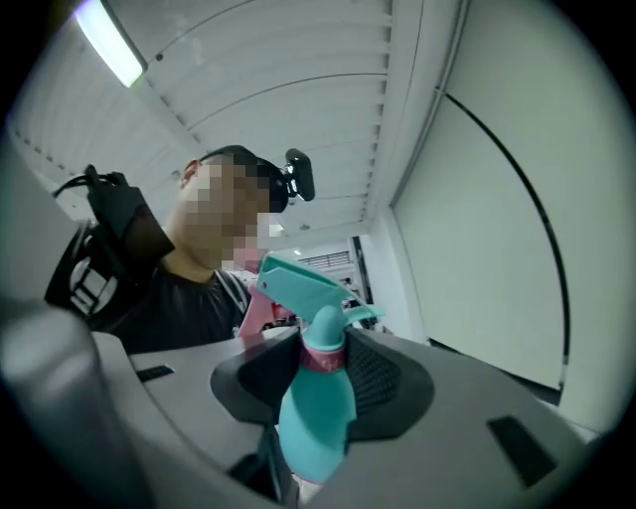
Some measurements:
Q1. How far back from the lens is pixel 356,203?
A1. 2.6 m

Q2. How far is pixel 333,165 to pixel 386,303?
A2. 2.8 m

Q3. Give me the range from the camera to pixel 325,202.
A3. 2.5 m

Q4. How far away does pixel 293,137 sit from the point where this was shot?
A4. 1.3 m

